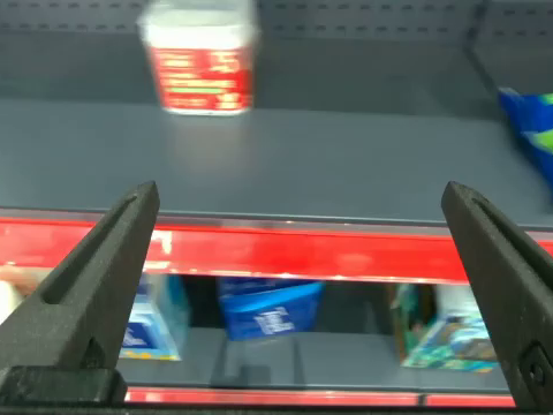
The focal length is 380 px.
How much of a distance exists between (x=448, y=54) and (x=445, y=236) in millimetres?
292

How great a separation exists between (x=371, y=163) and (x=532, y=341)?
0.258m

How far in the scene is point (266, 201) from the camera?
0.295 metres

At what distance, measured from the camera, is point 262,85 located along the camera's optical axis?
15.86 inches

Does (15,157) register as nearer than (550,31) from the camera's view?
Yes

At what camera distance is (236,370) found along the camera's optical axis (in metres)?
0.615

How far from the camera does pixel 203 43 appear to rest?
0.310 meters

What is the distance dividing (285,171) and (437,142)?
0.147 meters

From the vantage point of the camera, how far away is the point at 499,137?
14.13 inches

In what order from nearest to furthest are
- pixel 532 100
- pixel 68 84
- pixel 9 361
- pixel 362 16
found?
pixel 9 361
pixel 532 100
pixel 68 84
pixel 362 16

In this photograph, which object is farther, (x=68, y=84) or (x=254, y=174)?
(x=68, y=84)

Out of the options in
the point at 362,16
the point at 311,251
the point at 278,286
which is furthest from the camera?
the point at 278,286

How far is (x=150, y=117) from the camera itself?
0.361m

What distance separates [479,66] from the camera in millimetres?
450

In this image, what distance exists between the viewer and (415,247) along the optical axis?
0.286 meters

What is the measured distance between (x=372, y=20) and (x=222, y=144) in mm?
270

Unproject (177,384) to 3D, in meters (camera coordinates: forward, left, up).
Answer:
(0.600, 0.156, -0.281)

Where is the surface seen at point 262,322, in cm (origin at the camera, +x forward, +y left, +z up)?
(60.4, 2.2, -18.2)

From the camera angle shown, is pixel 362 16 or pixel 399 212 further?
pixel 362 16

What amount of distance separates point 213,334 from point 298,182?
0.435m

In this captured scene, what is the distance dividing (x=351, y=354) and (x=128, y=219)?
0.605 metres

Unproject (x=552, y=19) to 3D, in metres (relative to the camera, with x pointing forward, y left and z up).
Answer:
(0.466, -0.336, 0.230)

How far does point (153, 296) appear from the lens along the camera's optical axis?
48.5 cm
